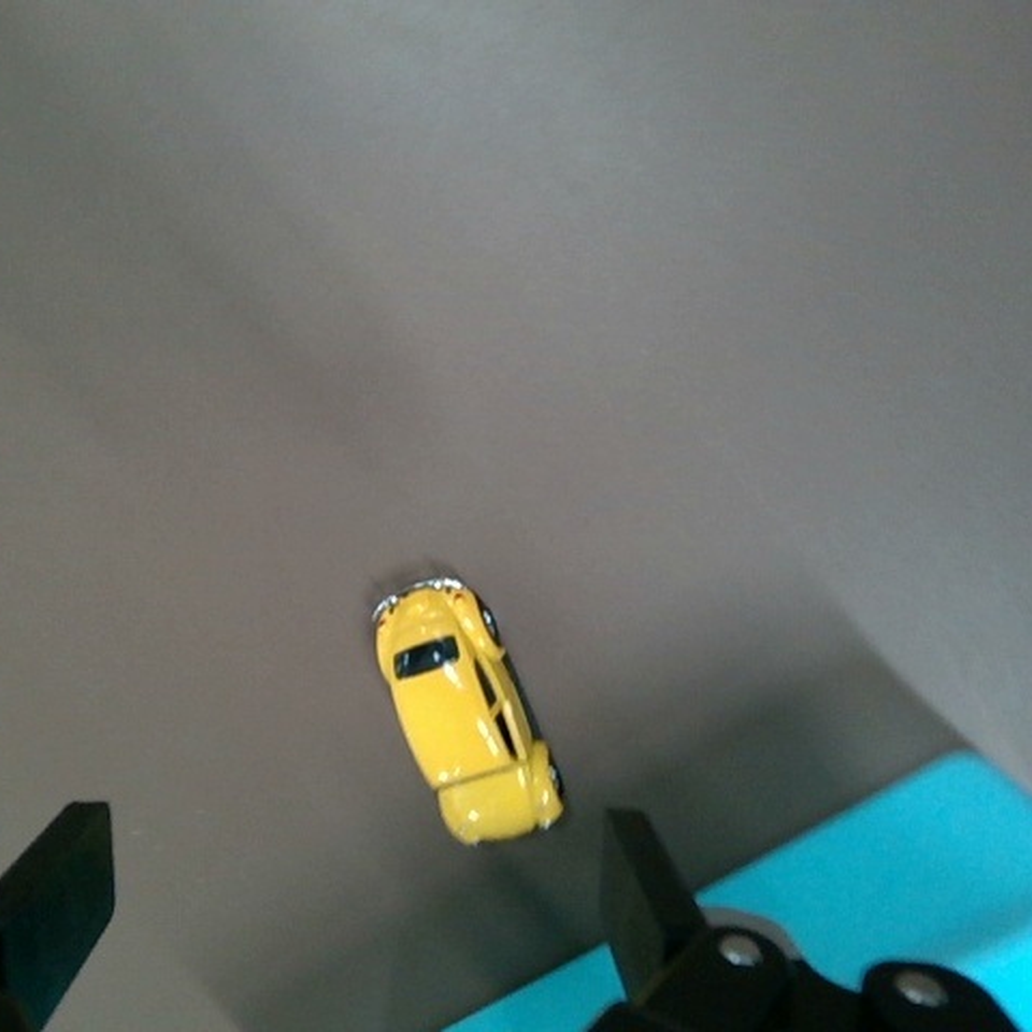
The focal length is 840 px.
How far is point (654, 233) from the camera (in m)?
0.284
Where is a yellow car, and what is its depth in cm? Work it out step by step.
Location: (469, 729)
Edge pixels: (411, 585), (515, 835)
Span in the image = sqrt((515 - 411)**2 + (835 - 585)**2) = 271 px
Actual span ~ 10.4 cm
Depth = focal length * actual span / span in the image = 840 * 10.4 / 271 = 32.2 cm
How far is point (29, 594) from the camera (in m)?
0.366
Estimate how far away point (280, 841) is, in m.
0.365
